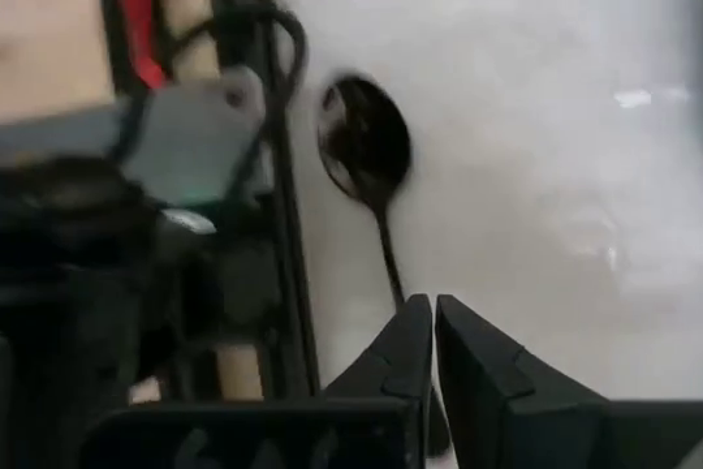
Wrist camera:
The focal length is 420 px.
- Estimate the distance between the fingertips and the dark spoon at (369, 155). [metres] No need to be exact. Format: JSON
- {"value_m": 0.12}
